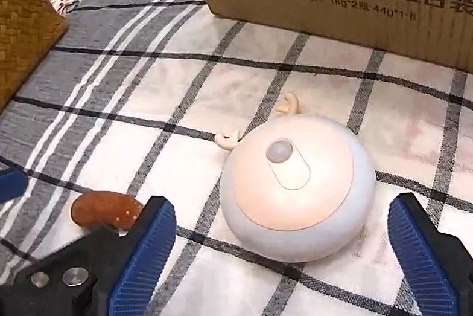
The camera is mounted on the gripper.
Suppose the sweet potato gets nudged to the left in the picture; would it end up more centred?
No.
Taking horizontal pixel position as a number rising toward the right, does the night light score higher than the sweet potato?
Yes.
